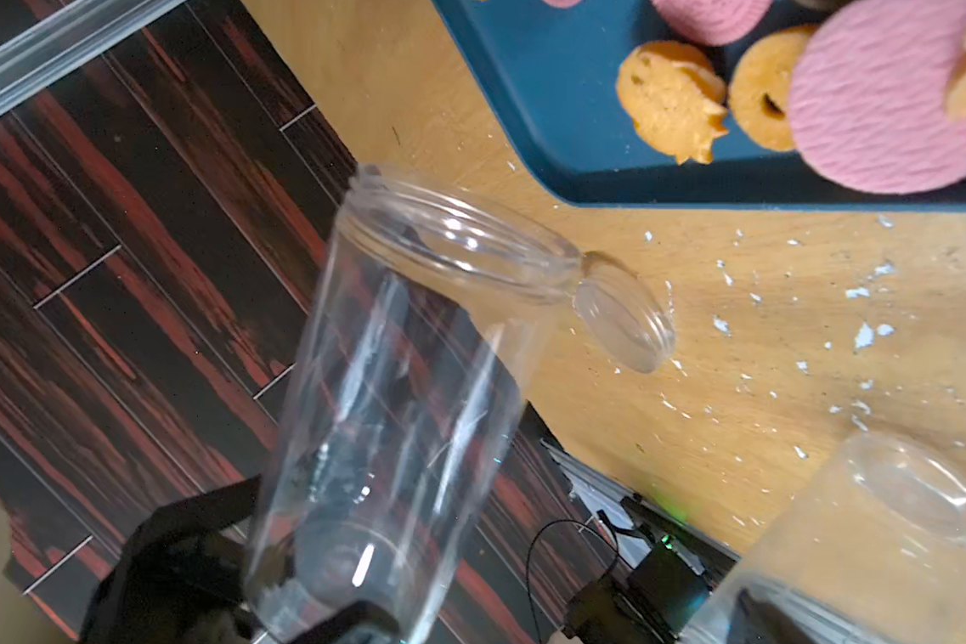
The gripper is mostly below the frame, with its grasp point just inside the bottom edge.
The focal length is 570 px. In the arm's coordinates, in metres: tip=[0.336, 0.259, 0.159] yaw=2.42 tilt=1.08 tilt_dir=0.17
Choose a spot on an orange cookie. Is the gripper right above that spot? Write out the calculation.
Orange cookie: at (759, 90)
Where the gripper would land: (958, 157)
Error right in the image ≈ -0.046 m
Error up in the image ≈ -0.026 m, ignoring height (the point only appears above the landing spot because of the viewpoint)
Image right, in the arm's axes = (cos(yaw), sin(yaw)) = (cos(2.42), sin(2.42)) = (-0.751, 0.661)
Image up, in the arm's axes = (-sin(yaw), cos(yaw)) = (-0.661, -0.751)
Move = error right · image right + error up · image up = -0.046 · (-0.751, 0.661) + (-0.026) · (-0.661, -0.751) = (0.052, -0.011) m
New position = tip + move = (0.336, 0.259) + (0.052, -0.011) = (0.388, 0.248) m
Distance to move = √(0.052² + (-0.011)²) = 0.053 m
Lined up (within 0.02 m)? 0.053 ≥ 0.02, so no
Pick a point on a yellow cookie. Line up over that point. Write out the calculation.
Yellow cookie: at (668, 87)
Where the gripper would land: (958, 157)
Error right in the image ≈ -0.068 m
Error up in the image ≈ -0.037 m, ignoring height (the point only appears above the landing spot because of the viewpoint)
Image right, in the arm's axes = (cos(yaw), sin(yaw)) = (cos(2.42), sin(2.42)) = (-0.751, 0.661)
Image up, in the arm's axes = (-sin(yaw), cos(yaw)) = (-0.661, -0.751)
Move = error right · image right + error up · image up = -0.068 · (-0.751, 0.661) + (-0.037) · (-0.661, -0.751) = (0.076, -0.017) m
New position = tip + move = (0.336, 0.259) + (0.076, -0.017) = (0.412, 0.242) m
Distance to move = √(0.076² + (-0.017)²) = 0.078 m
Lined up before the move (within 0.02 m)? 0.078 ≥ 0.02, so no
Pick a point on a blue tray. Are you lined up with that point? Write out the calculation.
Blue tray: at (544, 58)
Where the gripper would land: (958, 157)
Error right in the image ≈ -0.132 m
Error up in the image ≈ -0.089 m, ignoring height (the point only appears above the landing spot because of the viewpoint)
Image right, in the arm's axes = (cos(yaw), sin(yaw)) = (cos(2.42), sin(2.42)) = (-0.751, 0.661)
Image up, in the arm's axes = (-sin(yaw), cos(yaw)) = (-0.661, -0.751)
Move = error right · image right + error up · image up = -0.132 · (-0.751, 0.661) + (-0.089) · (-0.661, -0.751) = (0.158, -0.020) m
New position = tip + move = (0.336, 0.259) + (0.158, -0.020) = (0.494, 0.239) m
Distance to move = √(0.158² + (-0.020)²) = 0.159 m
Lined up (within 0.02 m)? 0.159 ≥ 0.02, so no
